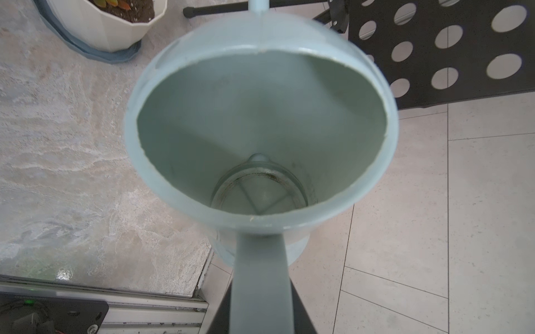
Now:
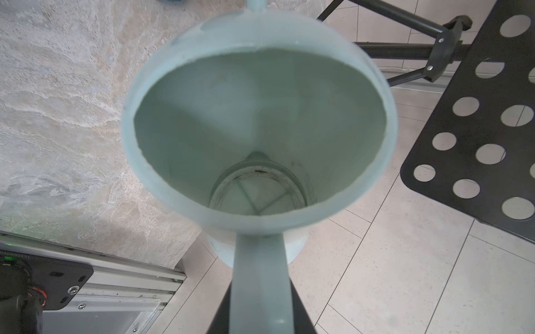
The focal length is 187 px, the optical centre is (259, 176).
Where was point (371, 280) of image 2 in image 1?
[377, 224]
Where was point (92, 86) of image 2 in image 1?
[76, 137]
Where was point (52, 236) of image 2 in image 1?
[64, 276]
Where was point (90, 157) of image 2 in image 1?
[86, 196]
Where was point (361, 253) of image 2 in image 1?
[359, 204]
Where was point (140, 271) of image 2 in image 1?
[156, 303]
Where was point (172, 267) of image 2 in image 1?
[190, 295]
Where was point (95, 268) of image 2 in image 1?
[111, 305]
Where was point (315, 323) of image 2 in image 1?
[339, 291]
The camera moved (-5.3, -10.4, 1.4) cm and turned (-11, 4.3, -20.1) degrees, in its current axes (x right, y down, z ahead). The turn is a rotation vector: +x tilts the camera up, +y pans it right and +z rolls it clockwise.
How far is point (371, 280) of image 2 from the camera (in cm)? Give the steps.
In image 1: (377, 224)
Lens distortion: small, but non-square pixels can throw off triangulation
Estimated depth ≈ 35.0 cm
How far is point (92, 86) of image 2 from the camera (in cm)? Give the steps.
In image 1: (76, 137)
Lens distortion: small, but non-square pixels can throw off triangulation
Estimated depth ≈ 23.6 cm
